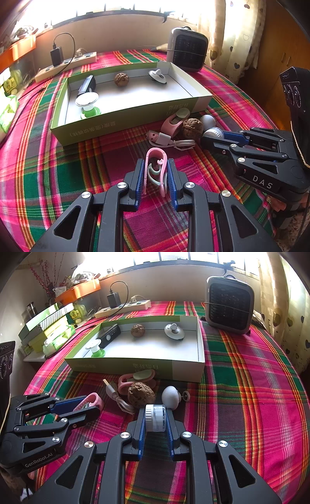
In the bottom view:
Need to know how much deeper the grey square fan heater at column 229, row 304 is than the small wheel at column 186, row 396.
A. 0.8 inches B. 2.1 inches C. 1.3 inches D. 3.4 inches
C.
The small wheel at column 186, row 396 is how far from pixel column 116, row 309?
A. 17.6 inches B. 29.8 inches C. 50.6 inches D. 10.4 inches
A.
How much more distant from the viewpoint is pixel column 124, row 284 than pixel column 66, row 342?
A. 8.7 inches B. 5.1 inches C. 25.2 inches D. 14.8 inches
B.
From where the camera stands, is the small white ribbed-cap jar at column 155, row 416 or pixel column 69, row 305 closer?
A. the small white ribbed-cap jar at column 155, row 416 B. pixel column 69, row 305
A.
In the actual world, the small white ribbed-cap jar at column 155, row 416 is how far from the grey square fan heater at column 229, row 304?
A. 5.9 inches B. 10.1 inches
B.
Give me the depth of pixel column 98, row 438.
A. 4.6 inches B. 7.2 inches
A.
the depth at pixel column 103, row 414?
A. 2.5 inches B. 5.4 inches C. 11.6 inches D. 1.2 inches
B.
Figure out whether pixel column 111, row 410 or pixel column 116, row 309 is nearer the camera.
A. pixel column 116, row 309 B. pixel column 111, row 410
B.
